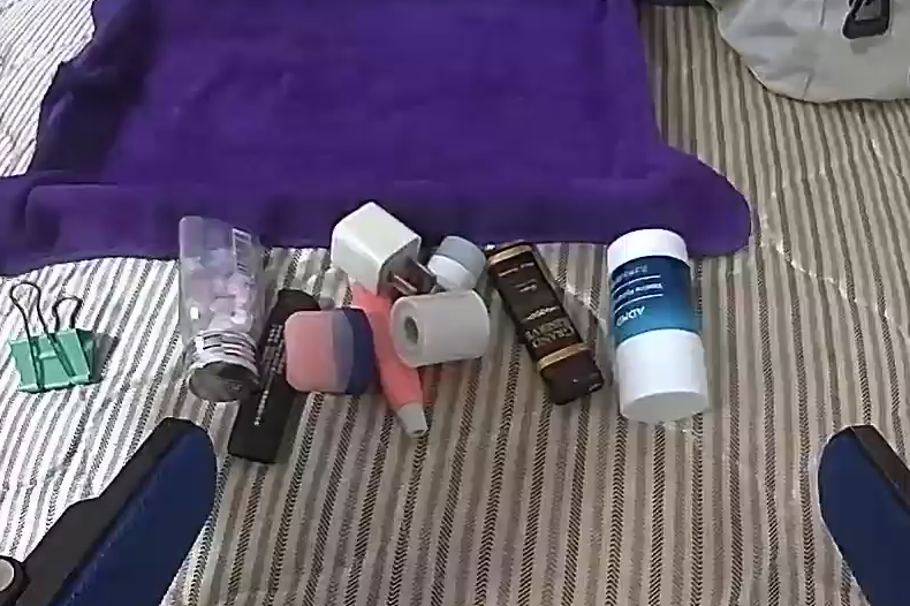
Need the white bottle's length. [cm] Leave out the unit. Answer: 8.0
How wide is the white bottle from the gripper's point of view in cm? Leave out the unit. Answer: 3.5
Roughly how far is the pink pen at (399, 383) from the white bottle at (661, 366) in the actual scene in cm? Leave out the unit. Answer: 10.5
